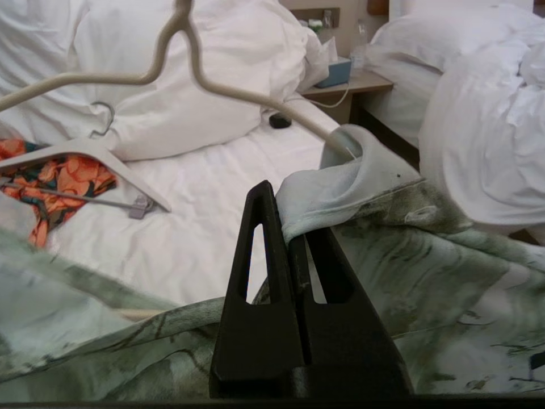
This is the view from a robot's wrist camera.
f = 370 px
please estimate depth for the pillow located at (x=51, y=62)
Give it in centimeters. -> ~77.2 cm.
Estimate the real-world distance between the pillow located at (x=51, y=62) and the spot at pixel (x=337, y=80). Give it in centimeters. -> ~106.8 cm.
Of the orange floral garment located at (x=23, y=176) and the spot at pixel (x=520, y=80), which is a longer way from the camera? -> The spot at pixel (x=520, y=80).
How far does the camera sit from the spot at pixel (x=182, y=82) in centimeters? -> ~81.3 cm.
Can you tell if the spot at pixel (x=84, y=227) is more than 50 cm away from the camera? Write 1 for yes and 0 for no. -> 1
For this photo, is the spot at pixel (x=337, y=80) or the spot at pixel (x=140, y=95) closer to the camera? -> The spot at pixel (x=140, y=95).
